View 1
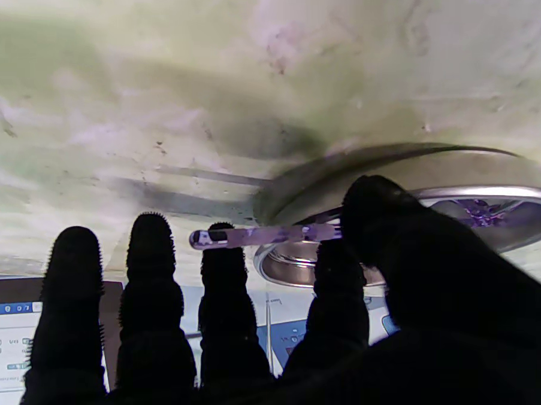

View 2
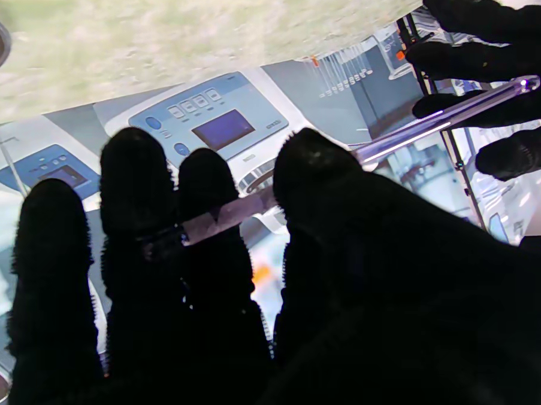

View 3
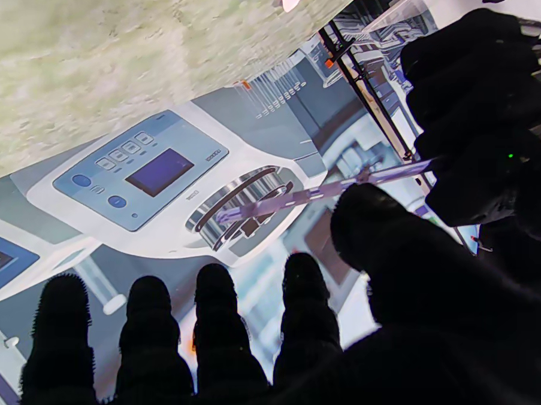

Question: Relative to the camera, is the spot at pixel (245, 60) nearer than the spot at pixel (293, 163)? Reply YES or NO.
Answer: YES

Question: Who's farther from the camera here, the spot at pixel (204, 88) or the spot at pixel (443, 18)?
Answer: The spot at pixel (443, 18)

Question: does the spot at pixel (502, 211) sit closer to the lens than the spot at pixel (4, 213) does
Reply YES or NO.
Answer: YES

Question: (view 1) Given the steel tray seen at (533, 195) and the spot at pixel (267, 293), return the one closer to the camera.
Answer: The steel tray seen at (533, 195)

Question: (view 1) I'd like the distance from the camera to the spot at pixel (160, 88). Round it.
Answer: 9 centimeters

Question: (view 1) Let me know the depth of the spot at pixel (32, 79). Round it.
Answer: 8 centimeters

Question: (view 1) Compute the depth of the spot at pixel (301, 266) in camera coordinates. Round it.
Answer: 24 centimeters

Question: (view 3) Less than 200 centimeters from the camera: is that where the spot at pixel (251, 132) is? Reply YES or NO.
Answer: YES

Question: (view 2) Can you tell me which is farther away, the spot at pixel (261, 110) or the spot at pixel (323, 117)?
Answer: The spot at pixel (323, 117)

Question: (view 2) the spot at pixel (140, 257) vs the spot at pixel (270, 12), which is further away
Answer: The spot at pixel (270, 12)

